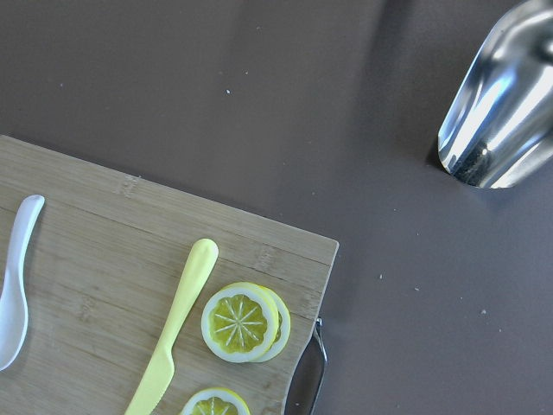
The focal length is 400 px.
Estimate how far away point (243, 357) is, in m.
0.308
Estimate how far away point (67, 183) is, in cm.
35.9
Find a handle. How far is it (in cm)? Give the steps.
Position in the image: (202, 257)
Opposite edges: (166, 348), (209, 239)
Span in the image = sqrt((209 - 166)**2 + (348 - 239)**2) = 117 px
True span ~ 9.5 cm
Depth = focal length * true span / span in the image = 400 * 9.5 / 117 = 32.5 cm
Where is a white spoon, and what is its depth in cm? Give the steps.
Position in the image: (14, 313)
Opposite edges: (6, 366), (29, 196)
Span in the image = sqrt((29 - 6)**2 + (366 - 196)**2) = 172 px
True span ~ 14.8 cm
Depth = focal length * true span / span in the image = 400 * 14.8 / 172 = 34.4 cm
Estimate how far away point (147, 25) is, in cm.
38.1
